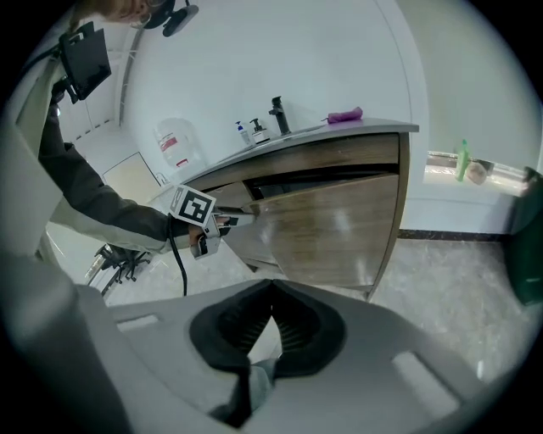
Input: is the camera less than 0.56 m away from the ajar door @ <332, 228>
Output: yep
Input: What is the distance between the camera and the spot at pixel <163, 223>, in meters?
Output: Looks like 0.211 m.
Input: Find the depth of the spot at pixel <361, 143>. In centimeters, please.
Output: About 17.5 cm.
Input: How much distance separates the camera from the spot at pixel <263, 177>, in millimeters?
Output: Roughly 358 mm.
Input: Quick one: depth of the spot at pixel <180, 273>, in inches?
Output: It's 45.1 in away.
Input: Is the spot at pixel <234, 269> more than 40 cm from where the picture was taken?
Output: yep
